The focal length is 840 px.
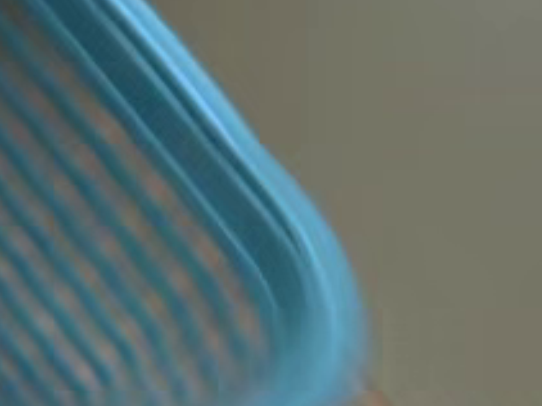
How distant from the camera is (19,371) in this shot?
45.6 centimetres

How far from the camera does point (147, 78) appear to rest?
365 millimetres

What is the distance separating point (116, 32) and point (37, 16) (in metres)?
0.040

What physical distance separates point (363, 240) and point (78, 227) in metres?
0.304

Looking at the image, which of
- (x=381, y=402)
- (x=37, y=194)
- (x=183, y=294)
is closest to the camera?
(x=183, y=294)

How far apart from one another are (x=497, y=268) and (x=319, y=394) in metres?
0.333

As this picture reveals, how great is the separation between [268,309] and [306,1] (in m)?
0.337

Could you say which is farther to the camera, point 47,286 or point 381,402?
point 381,402

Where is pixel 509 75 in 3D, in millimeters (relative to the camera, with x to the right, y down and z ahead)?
(159, -84, 538)

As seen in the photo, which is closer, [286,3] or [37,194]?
[37,194]

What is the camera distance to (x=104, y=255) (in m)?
0.401

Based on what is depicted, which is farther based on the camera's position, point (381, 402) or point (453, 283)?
point (381, 402)

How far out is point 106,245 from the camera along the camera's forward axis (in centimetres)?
39.9

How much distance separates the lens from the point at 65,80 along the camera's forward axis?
387mm

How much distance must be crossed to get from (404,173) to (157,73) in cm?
29.6

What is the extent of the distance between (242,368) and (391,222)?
12.17 inches

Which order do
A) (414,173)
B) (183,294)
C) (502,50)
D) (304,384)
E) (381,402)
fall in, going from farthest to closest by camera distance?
(381,402) > (414,173) > (502,50) > (183,294) > (304,384)

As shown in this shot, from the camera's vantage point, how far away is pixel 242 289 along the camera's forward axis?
356 millimetres

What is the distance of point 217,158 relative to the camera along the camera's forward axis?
354 millimetres

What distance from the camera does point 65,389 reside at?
0.439 metres

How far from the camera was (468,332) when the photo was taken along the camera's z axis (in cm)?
63.0

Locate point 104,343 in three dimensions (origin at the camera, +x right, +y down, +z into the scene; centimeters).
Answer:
(-7.8, 6.7, 41.4)

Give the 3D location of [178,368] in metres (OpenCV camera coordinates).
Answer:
(-0.040, 0.075, 0.386)
